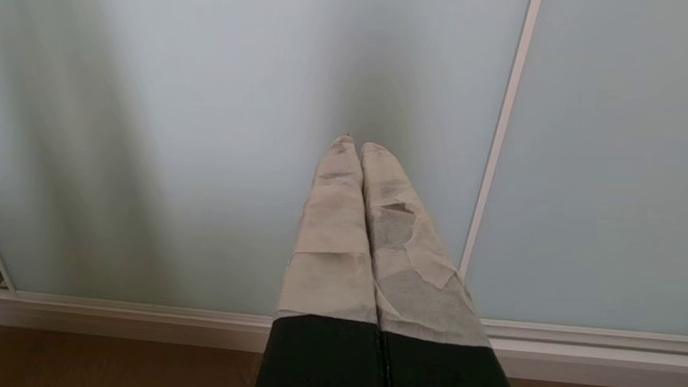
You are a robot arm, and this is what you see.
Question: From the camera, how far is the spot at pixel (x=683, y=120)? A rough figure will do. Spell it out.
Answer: sixty-three centimetres

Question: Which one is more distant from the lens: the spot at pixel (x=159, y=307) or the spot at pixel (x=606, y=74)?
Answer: the spot at pixel (x=159, y=307)

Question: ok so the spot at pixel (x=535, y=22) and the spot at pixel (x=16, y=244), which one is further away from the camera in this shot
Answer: the spot at pixel (x=16, y=244)

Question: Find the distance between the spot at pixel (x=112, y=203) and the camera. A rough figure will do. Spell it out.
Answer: seventy-six centimetres

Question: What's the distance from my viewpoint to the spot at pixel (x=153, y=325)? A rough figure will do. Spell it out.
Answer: ninety-two centimetres

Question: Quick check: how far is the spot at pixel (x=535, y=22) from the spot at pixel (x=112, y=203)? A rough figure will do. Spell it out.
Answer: sixty-six centimetres

